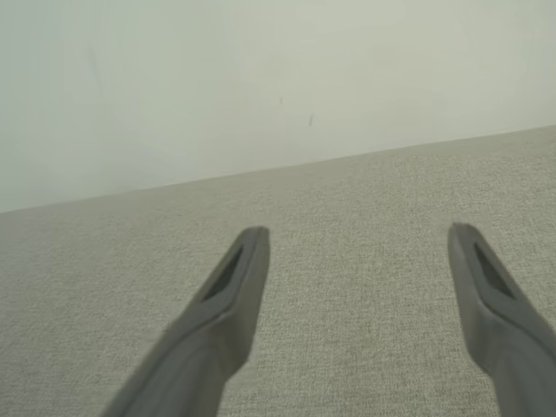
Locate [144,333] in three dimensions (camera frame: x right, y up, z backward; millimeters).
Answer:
(-78, -76, -288)

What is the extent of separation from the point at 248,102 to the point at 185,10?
0.439 feet

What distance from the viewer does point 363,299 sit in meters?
0.25

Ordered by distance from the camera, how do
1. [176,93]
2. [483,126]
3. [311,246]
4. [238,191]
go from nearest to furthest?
[311,246] < [238,191] < [483,126] < [176,93]

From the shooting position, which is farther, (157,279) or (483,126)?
(483,126)

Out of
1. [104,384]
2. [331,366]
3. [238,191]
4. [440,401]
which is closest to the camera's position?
[440,401]

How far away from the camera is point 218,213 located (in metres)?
0.41

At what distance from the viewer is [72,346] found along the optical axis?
11.83 inches

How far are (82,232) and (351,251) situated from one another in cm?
27.6

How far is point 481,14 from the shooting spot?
52.0 centimetres

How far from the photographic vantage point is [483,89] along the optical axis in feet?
1.82

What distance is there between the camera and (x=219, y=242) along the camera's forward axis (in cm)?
36.1

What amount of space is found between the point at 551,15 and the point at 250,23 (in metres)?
0.38

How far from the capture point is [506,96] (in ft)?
1.81

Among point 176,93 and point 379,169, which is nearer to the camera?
point 379,169

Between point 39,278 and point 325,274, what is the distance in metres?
0.24

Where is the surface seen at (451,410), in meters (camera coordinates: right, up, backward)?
(0.075, -0.088, -0.179)

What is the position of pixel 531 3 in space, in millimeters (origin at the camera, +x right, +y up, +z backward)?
(307, 254, -499)

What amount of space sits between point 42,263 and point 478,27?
0.53 meters

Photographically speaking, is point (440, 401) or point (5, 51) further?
point (5, 51)

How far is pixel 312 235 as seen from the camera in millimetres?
327

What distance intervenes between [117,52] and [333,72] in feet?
0.95

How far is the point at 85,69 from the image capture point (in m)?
0.68
